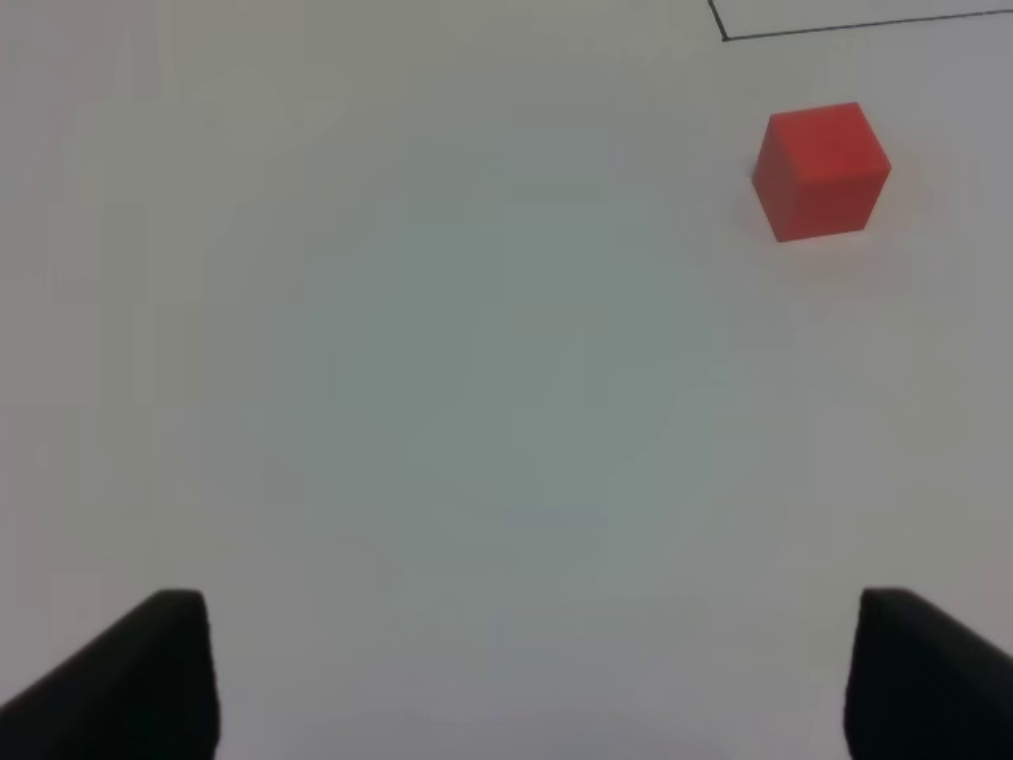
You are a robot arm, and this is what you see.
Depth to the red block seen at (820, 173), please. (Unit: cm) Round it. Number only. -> 39
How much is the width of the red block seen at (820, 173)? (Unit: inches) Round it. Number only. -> 2
